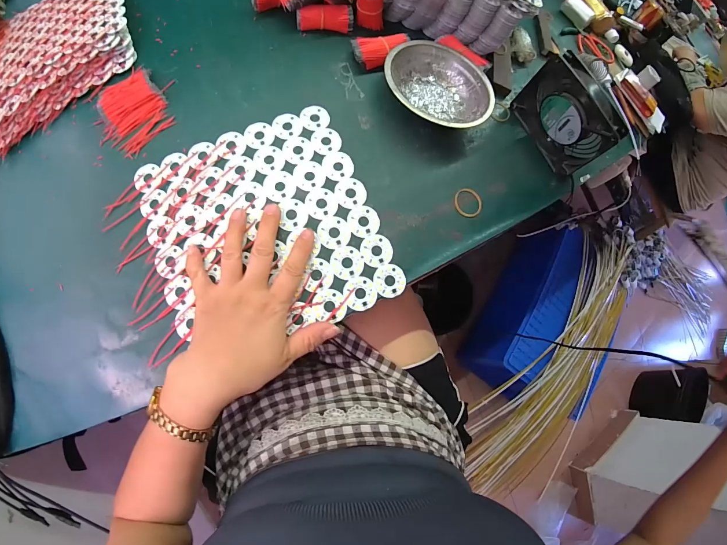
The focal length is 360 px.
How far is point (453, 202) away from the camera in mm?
366

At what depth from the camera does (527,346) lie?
0.892 meters

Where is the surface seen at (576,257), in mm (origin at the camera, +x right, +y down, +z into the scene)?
(681, -35, 985)

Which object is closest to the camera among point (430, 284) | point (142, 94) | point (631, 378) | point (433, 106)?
point (142, 94)

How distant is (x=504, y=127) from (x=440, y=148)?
11.6 centimetres

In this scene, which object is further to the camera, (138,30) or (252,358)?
(138,30)

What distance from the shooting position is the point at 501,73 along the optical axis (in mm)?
407

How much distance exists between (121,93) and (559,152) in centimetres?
53.3

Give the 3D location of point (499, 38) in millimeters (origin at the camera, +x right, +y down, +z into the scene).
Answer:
(186, -295, 365)

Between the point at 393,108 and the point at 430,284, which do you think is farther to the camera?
the point at 430,284

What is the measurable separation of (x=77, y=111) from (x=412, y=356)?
52.5 centimetres

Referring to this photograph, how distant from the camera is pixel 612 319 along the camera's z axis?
0.946 m

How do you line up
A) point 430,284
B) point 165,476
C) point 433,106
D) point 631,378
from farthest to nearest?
point 631,378 > point 430,284 > point 433,106 > point 165,476

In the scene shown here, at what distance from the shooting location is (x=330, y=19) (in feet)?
1.156

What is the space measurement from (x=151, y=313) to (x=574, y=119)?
0.490 metres

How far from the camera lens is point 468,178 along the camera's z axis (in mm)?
378

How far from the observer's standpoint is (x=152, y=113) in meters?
0.307

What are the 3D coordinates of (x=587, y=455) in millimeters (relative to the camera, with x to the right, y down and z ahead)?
(989, 797, 1164)

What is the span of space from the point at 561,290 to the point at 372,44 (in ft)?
2.945

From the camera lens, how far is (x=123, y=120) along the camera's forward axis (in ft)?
0.964

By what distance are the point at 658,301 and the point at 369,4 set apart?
7.092 ft

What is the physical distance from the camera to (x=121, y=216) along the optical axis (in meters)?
0.287

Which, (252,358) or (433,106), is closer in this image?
(252,358)
